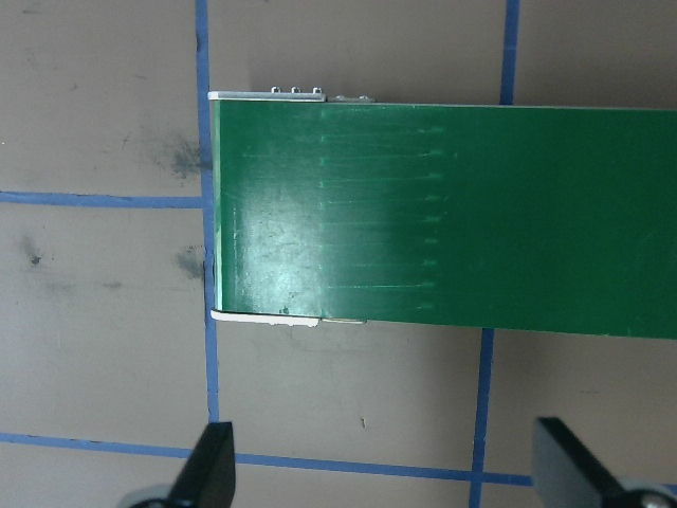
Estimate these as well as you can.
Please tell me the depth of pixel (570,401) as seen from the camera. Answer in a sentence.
It's 41.6 cm away.
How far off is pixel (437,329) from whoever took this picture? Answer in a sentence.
Its depth is about 41.6 cm.
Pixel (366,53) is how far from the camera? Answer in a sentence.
The depth is 38.3 cm.
